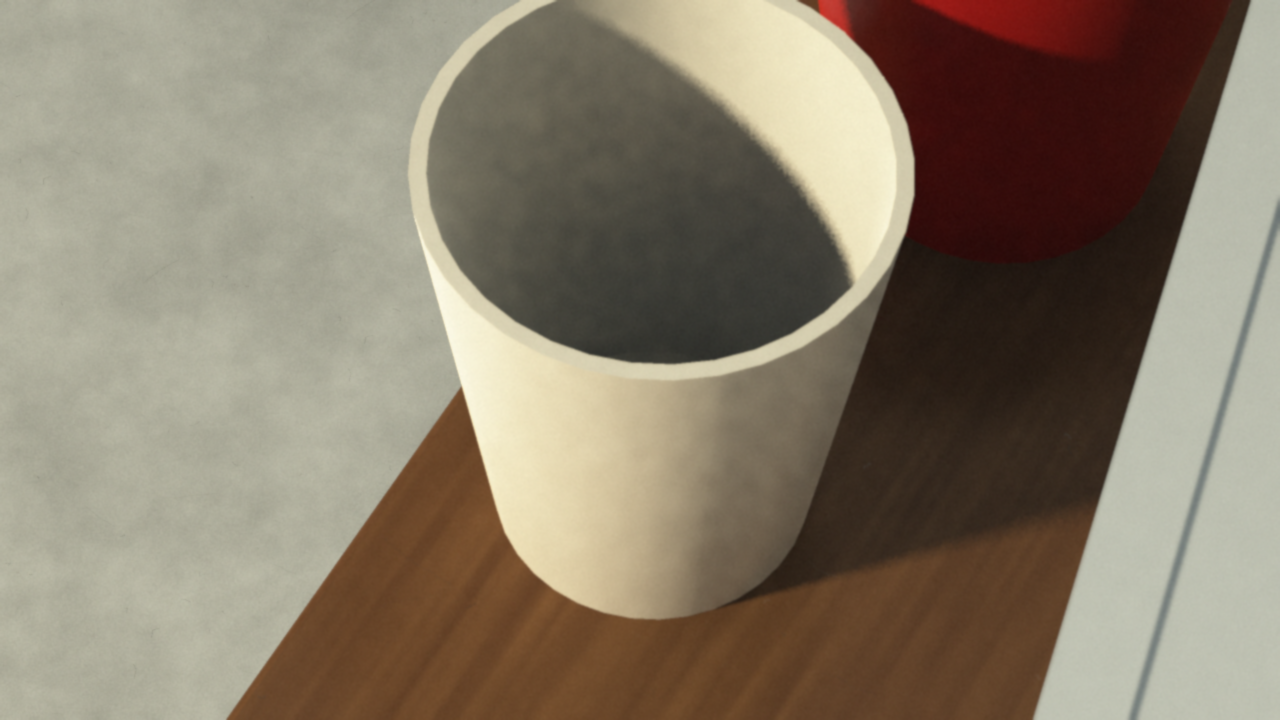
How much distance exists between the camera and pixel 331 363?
70.21 inches

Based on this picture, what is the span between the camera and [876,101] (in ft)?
2.286

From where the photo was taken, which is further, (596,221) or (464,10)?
(464,10)

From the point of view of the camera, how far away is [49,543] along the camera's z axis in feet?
5.686

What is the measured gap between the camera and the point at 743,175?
0.741 m

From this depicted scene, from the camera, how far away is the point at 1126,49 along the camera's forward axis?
729 mm

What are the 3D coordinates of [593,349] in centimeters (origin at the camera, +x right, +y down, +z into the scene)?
(-0.9, -0.2, 78.0)

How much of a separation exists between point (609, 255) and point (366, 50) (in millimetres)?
1126

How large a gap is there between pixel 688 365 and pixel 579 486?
0.167 ft

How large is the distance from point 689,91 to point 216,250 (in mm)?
1102

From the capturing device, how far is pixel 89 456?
1.756m

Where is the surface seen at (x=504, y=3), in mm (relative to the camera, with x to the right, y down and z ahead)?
(-62, -163, 1890)

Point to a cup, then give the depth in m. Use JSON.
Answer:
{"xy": [658, 253], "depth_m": 0.762}

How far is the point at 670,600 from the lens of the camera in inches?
29.50

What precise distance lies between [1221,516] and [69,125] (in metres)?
1.424

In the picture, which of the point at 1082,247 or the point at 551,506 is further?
the point at 1082,247

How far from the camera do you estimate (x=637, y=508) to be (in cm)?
71.2

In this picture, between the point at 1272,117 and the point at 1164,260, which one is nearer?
the point at 1272,117
